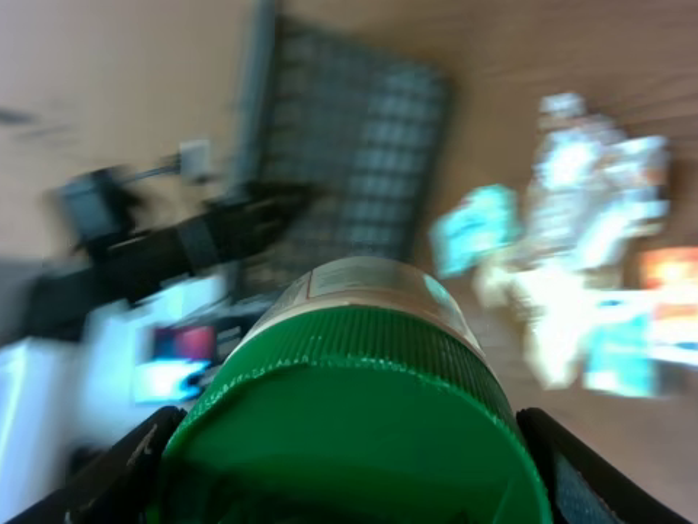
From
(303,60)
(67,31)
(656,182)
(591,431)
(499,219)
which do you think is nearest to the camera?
(656,182)

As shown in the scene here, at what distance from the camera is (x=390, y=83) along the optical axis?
23.23 inches

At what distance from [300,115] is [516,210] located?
0.278 m

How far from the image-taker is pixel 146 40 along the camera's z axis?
80.7 cm

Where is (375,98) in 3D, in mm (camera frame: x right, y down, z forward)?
(35, -206, 593)

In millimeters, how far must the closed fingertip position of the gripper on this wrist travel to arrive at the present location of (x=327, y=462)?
22

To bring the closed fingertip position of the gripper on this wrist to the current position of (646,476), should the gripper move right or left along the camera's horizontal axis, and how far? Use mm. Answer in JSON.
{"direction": "right", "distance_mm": 212}

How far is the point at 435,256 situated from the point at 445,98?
21.5 centimetres

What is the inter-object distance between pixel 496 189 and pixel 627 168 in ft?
0.608

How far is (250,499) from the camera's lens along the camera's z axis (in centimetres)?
7.7

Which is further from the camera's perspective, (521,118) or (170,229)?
(521,118)

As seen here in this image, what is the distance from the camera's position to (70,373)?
1.379 ft

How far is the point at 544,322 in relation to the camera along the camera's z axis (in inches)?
16.31

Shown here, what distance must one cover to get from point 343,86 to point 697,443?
491 mm

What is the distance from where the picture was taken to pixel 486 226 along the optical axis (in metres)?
0.506

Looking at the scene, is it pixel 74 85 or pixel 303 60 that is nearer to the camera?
pixel 303 60

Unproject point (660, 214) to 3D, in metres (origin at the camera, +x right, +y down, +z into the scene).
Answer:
(0.232, -0.035, 0.340)

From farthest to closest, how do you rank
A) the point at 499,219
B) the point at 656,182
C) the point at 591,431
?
the point at 499,219 > the point at 591,431 > the point at 656,182

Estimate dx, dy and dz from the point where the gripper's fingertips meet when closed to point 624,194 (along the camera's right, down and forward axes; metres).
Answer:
(0.207, -0.086, 0.255)

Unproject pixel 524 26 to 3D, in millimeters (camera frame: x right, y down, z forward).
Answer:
(197, -264, 519)

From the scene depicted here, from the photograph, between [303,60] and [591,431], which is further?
[303,60]

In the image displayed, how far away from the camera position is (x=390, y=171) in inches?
25.37

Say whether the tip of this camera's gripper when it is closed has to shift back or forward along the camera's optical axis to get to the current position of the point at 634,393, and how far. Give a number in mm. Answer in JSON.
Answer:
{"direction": "forward", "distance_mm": 224}

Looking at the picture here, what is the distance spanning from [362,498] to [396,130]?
0.588 meters

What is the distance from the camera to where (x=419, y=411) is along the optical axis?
72mm

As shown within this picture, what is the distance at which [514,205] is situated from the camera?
506 millimetres

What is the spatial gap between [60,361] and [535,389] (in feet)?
1.414
